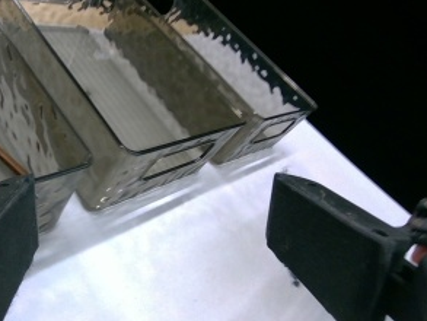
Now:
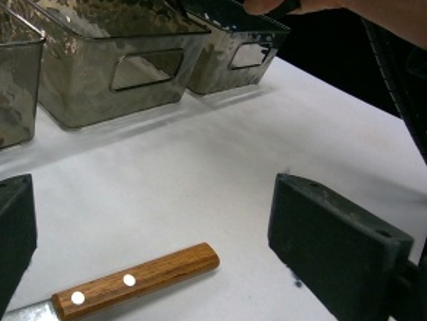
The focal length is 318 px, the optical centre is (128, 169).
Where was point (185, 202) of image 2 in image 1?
[192, 308]
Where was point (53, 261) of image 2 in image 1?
out of view
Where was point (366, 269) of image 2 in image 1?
on the gripper
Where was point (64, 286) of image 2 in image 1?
out of view
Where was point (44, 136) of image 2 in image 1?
[67, 217]
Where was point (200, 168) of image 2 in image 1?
[209, 264]
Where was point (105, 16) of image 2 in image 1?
[137, 54]
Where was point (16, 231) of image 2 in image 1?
on the gripper
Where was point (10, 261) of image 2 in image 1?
on the gripper
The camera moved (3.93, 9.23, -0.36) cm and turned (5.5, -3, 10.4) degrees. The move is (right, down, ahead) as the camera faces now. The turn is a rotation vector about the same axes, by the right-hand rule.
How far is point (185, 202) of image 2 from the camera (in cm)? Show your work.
Match in image 1: (192, 308)
Lens distortion: small
Without the rotation = (192, 308) rotated by (-5.5, 3, -10.4) degrees = (241, 332)
Parallax in y = 332 - 202 = 130 px
Pixels from centre = 332 - 169 = 163 px
Depth = (focal length × move down - pixels from centre × move ahead) / parallax = (318 × 9.23 - 163 × (-0.36)) / 130 = (2935.14 - (-58.68)) / 130 = 2993.82 / 130 = 23.0 cm
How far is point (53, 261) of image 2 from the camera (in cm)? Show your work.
Match in image 1: out of view, so can't triangulate
Depth ≈ 16.7 cm
